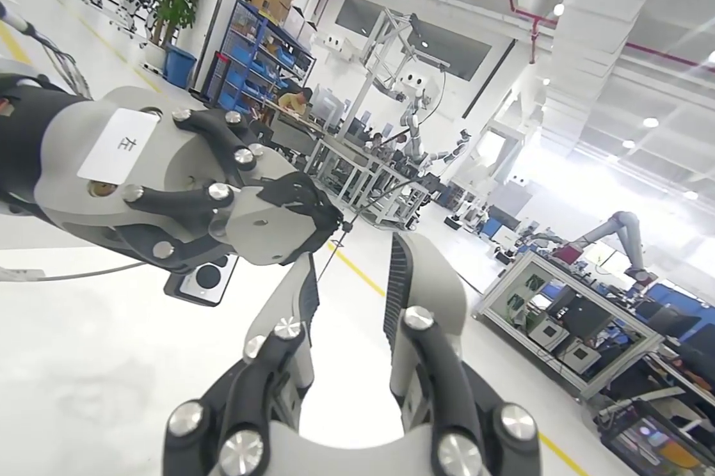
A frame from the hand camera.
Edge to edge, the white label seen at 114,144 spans 1.9 centimeters.
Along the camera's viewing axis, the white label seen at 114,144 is 12.5 centimeters out.
